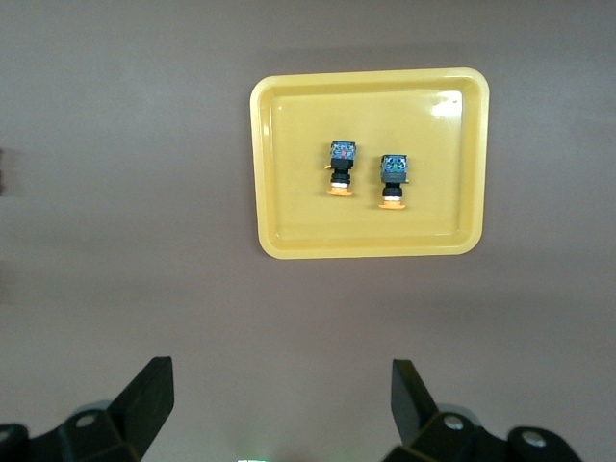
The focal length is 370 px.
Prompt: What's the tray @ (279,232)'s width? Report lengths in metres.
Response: about 0.332 m

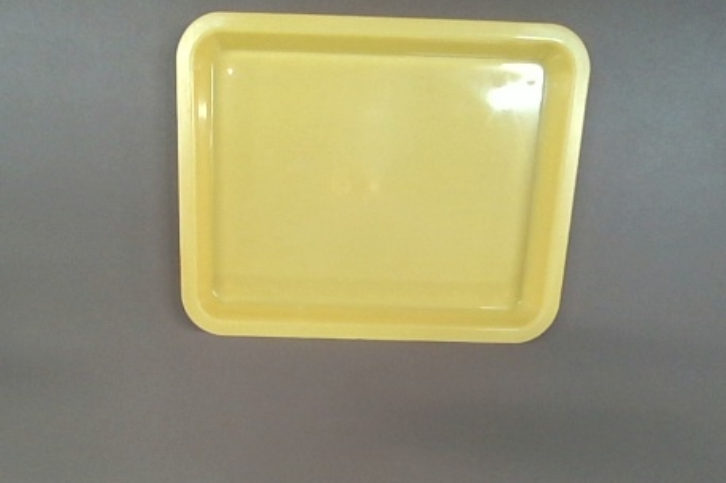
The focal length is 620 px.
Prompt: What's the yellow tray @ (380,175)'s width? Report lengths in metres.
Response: about 0.333 m

